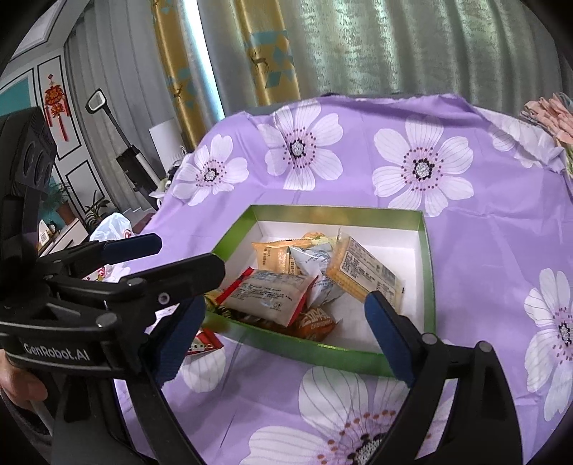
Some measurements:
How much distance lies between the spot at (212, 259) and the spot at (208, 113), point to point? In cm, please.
108.5
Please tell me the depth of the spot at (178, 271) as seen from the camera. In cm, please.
8.4
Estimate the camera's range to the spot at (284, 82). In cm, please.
79.1
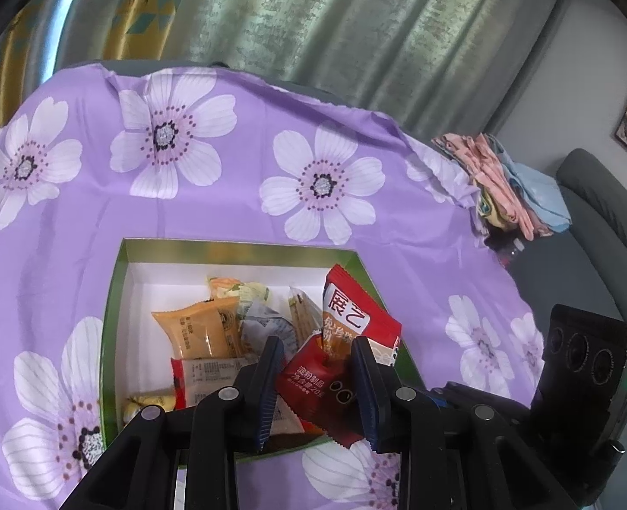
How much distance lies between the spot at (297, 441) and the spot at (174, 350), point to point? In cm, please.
12.2
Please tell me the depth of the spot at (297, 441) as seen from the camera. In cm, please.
15.2
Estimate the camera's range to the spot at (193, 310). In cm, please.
20.1
